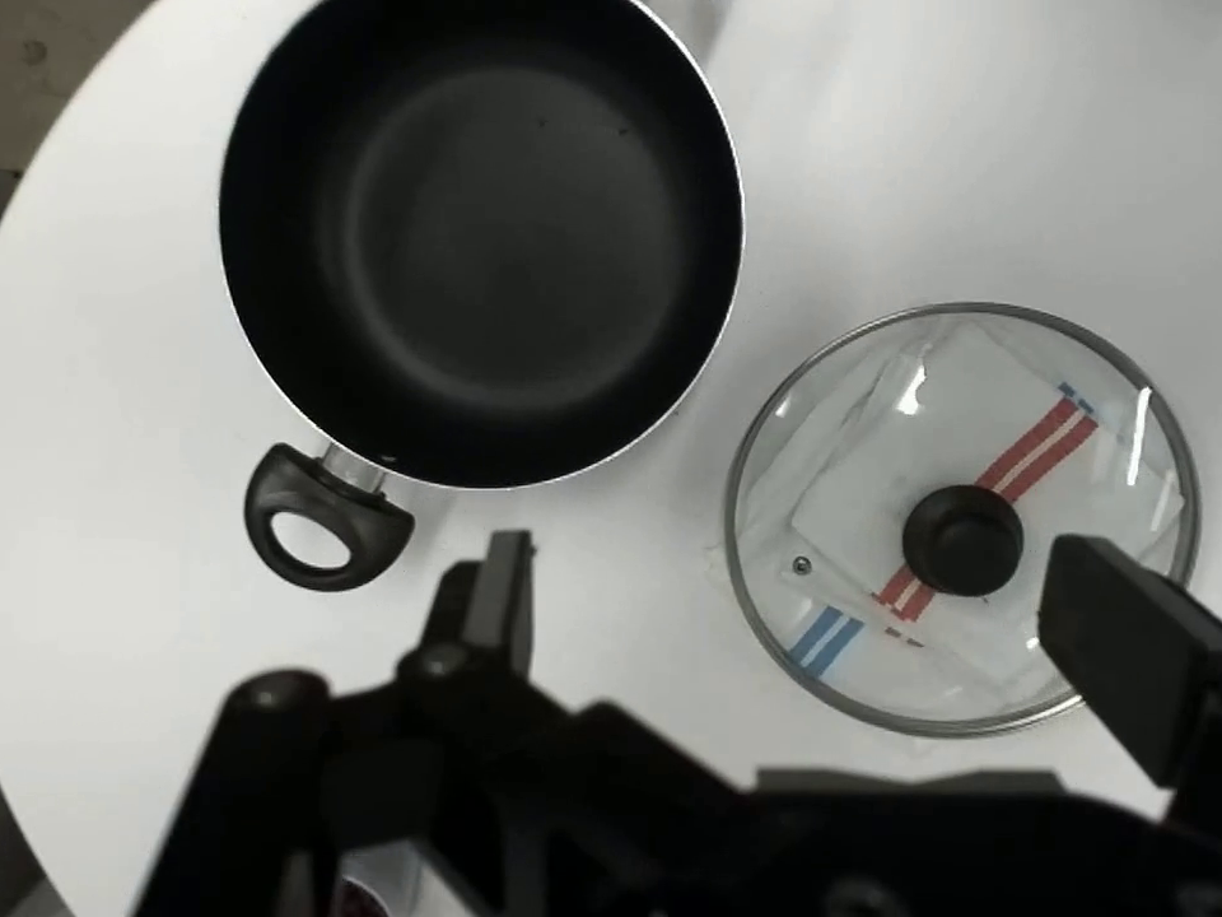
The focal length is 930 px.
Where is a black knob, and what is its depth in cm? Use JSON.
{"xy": [960, 533], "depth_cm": 49.5}
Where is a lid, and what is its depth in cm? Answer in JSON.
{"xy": [966, 437], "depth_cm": 51.0}
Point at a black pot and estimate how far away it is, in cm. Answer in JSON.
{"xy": [485, 189], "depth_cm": 53.1}
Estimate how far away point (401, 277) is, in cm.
54.5
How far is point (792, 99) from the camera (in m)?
0.515
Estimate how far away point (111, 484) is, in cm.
59.8
